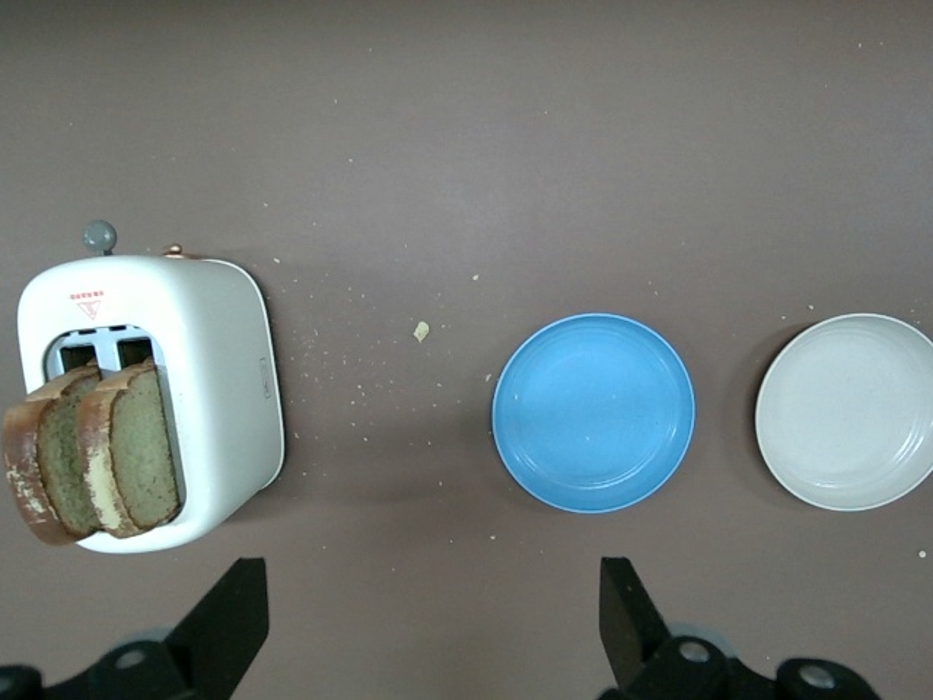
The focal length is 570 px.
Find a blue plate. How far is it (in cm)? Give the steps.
Location: (594, 409)
Edge pixels: (493, 413), (694, 413)
Size in pixels = 694 - 493 = 201 px
Real size: about 19.7 cm
Depth = focal length * real size / size in pixels = 570 * 19.7 / 201 = 55.9 cm
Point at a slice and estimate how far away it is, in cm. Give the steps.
Location: (40, 448)
Edge pixels: (50, 543), (51, 381)
Size in pixels = sqrt((51 - 50)^2 + (543 - 381)^2) = 162 px
Real size: about 10.4 cm
Depth = focal length * real size / size in pixels = 570 * 10.4 / 162 = 36.6 cm
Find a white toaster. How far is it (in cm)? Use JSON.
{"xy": [185, 312], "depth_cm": 40.7}
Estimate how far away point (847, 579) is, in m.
0.588
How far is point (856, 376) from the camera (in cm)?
55.4
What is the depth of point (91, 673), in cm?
10.0
